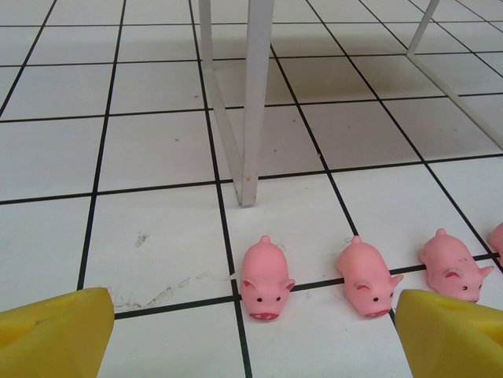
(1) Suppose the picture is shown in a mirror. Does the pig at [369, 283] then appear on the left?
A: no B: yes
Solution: B
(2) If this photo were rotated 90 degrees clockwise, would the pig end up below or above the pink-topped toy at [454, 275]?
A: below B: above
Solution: B
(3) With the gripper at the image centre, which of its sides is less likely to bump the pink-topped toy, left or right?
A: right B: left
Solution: B
